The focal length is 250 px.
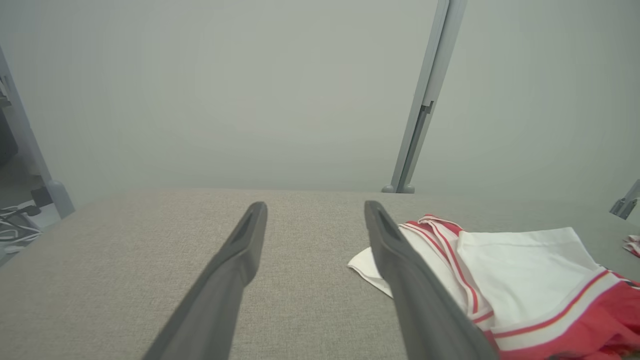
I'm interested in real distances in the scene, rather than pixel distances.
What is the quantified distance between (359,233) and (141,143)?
620 mm

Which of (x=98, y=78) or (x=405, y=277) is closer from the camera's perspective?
(x=405, y=277)

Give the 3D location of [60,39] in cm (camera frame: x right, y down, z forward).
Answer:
(-55.9, -33.1, 49.0)

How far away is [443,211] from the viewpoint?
1.380 feet

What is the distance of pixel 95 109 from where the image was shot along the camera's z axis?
570 millimetres

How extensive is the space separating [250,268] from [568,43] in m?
0.995

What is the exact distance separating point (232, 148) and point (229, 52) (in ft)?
0.764

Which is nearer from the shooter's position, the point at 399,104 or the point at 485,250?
the point at 485,250

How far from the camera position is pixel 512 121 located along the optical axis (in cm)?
73.0

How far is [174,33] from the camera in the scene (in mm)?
523

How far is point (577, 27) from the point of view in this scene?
1.998ft

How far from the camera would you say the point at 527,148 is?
0.781 m

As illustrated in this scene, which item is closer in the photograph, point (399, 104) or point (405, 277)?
point (405, 277)

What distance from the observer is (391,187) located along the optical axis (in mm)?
800

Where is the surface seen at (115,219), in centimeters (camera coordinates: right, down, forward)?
(-28.9, 3.8, 33.8)

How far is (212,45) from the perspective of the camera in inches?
21.45

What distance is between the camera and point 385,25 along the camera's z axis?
1.872 feet

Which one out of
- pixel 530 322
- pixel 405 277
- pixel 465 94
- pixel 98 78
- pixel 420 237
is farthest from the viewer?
pixel 465 94

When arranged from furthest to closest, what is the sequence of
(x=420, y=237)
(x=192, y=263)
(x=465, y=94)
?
1. (x=465, y=94)
2. (x=420, y=237)
3. (x=192, y=263)

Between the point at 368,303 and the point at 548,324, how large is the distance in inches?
5.88

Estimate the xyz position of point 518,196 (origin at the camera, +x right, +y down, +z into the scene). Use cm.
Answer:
(72.6, 1.7, 87.8)

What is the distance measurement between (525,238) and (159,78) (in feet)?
2.453

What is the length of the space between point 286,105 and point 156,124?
331 mm
